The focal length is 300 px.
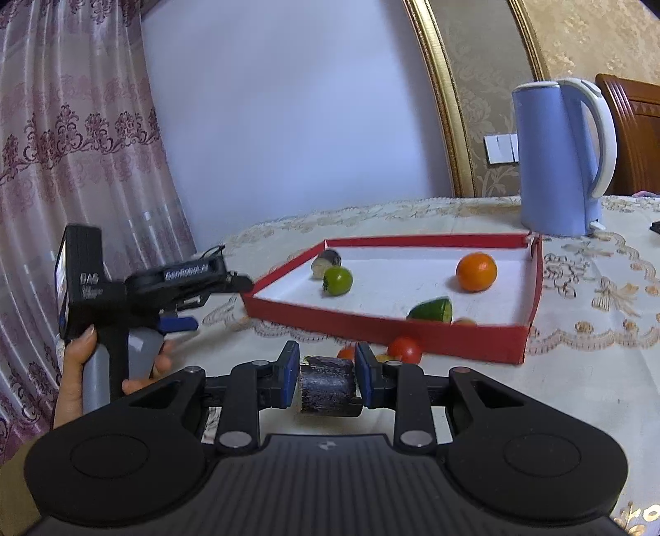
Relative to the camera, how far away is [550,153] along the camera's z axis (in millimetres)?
326

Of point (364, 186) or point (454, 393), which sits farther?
point (364, 186)

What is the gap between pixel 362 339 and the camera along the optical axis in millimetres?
267

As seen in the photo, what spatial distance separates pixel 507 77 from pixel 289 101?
786 millimetres

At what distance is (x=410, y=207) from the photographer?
70.7 centimetres

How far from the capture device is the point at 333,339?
11.37 inches

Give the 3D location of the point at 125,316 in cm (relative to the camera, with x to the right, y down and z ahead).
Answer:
(-15.8, 3.3, 20.4)

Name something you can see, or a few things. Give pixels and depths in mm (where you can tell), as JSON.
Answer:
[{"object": "dark sugarcane chunk", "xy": [328, 386], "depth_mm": 124}, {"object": "green tomato", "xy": [337, 280], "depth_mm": 355}, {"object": "blue kettle", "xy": [561, 161], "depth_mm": 318}, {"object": "red tray", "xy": [532, 289]}]

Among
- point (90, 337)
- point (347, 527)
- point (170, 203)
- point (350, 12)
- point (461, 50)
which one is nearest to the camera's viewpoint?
point (347, 527)

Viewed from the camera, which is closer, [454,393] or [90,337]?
[454,393]

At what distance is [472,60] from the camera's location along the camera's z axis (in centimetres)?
71.1

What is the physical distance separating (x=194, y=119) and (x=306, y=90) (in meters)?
0.558

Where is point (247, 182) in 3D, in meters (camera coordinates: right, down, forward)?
(-0.330, -0.386, 1.233)

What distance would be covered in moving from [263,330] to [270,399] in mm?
253

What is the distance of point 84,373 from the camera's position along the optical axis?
6.66 inches

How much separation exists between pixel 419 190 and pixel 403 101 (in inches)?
12.79

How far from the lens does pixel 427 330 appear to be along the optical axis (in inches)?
8.59

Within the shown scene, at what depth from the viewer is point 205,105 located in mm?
1142
